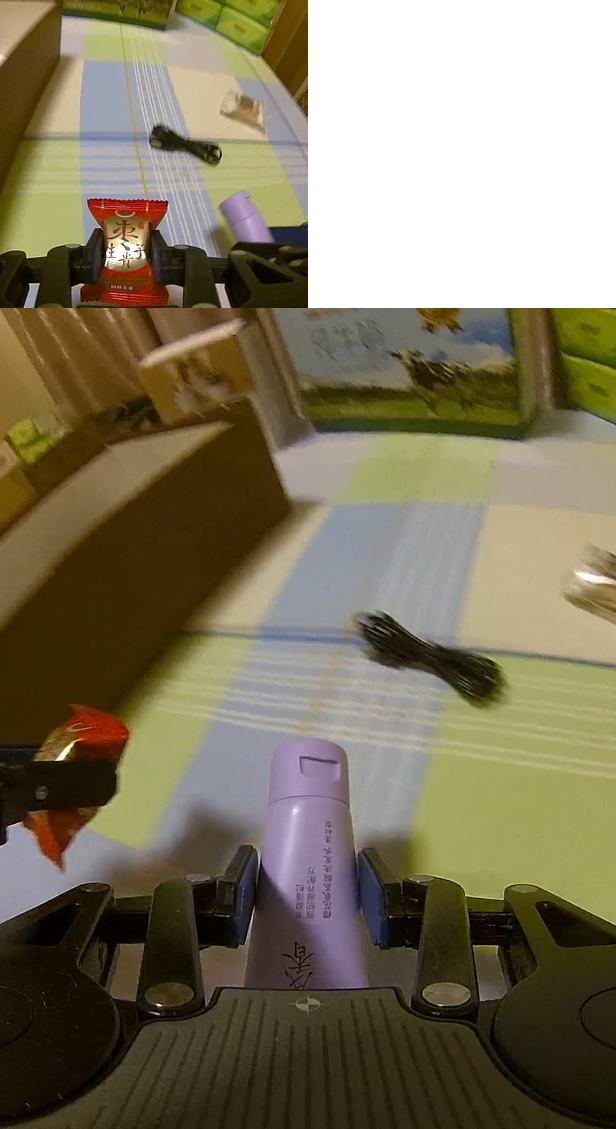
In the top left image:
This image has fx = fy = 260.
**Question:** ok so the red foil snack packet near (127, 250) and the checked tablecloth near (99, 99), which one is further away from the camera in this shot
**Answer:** checked tablecloth

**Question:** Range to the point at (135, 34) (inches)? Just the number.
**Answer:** 19.8

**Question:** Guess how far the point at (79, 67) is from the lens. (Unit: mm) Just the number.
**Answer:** 387

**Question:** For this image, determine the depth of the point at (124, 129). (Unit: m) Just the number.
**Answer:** 0.326

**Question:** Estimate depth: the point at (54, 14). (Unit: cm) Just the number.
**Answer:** 28.3

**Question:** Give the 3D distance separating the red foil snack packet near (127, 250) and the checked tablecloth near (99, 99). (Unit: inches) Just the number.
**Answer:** 10.3

